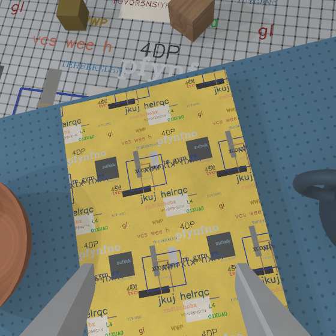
Depth aside, aligning with the block at (190, 16) needs a move of 1 inch to the right and 6 inches up.
The separation between the fingertips and the cube at (72, 14) measures 10 inches.
Projected onto the approach axis, the distance from the fingertips to the block at (190, 16) comes to 6 inches.
